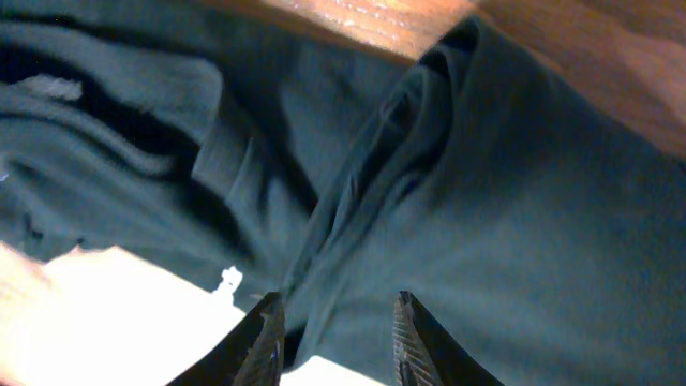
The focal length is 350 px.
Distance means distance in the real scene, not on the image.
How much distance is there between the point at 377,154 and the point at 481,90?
51 mm

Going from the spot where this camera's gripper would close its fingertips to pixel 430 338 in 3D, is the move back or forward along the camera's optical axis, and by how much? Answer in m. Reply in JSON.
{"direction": "back", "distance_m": 0.023}

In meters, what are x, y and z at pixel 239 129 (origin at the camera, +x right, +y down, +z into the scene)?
(-0.049, -0.030, 0.169)

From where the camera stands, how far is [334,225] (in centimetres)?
17.0

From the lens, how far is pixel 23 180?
200mm

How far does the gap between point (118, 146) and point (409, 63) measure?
15.5 centimetres

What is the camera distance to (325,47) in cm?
15.4

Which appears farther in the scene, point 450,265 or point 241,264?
point 241,264

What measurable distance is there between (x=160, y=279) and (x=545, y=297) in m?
0.221

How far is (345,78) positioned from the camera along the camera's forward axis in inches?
6.17

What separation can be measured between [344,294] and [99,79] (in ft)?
0.559

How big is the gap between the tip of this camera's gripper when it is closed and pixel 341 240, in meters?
0.077

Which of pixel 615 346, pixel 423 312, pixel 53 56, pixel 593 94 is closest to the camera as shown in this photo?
pixel 423 312

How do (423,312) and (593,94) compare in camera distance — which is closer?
(423,312)

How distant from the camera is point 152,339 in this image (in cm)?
24.6

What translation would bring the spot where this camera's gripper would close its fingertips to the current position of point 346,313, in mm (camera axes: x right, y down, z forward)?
(4, 32, 96)

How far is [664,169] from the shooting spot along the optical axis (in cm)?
14.0

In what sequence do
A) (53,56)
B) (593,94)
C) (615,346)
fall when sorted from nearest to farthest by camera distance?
(593,94) < (615,346) < (53,56)

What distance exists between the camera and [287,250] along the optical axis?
0.183 m

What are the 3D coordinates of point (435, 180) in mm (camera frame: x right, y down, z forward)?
(43, -5, 154)

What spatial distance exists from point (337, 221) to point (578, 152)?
108 millimetres

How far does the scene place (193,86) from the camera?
0.563 ft

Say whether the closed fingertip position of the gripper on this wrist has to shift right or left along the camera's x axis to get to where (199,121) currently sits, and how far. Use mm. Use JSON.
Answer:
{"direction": "left", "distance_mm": 71}

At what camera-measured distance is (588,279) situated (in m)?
0.154

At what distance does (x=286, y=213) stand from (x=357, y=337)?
0.081 meters

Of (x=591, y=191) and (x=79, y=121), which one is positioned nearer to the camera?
(x=591, y=191)

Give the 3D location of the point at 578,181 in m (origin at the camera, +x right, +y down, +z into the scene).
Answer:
(0.101, -0.004, 0.147)
